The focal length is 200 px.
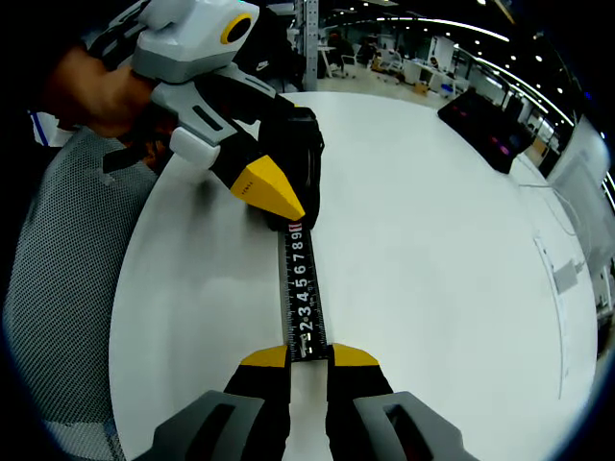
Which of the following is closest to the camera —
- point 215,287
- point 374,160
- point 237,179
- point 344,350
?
point 344,350

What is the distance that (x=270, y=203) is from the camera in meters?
0.135

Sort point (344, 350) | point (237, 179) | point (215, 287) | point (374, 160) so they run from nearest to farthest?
point (344, 350)
point (237, 179)
point (215, 287)
point (374, 160)

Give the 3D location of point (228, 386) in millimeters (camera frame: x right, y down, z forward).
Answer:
(-32, 55, 60)

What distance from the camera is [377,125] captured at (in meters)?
0.270

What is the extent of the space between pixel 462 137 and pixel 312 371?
476 millimetres

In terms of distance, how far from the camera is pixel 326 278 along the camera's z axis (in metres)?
0.152

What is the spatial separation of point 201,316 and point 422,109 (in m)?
0.561

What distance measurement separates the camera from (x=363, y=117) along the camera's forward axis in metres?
0.286

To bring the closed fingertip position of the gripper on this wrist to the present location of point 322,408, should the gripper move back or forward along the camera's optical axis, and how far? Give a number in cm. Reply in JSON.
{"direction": "back", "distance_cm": 2.2}

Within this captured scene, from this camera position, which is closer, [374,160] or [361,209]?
[361,209]

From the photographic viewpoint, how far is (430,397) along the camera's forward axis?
100mm

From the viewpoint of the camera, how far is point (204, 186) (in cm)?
21.1

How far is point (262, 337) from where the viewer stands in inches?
5.08

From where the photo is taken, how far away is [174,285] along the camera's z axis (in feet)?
0.482

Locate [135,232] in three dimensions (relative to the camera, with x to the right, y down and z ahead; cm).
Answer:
(-20.8, -1.4, 17.6)

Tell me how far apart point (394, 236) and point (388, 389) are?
0.133m

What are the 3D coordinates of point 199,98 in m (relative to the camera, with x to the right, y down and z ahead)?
(-0.075, -0.100, 0.097)

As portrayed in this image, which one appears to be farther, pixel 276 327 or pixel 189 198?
pixel 189 198

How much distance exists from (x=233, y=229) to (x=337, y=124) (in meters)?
0.221

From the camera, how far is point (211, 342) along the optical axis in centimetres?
12.5

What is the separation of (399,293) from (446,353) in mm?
67

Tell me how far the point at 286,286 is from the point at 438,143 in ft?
1.071

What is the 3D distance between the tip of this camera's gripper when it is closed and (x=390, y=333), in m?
0.054

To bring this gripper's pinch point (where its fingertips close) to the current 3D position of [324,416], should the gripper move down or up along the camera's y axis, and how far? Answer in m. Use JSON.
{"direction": "down", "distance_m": 0.054}

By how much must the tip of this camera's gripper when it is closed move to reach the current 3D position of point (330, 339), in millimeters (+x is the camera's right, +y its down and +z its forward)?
(10, 3, 3)
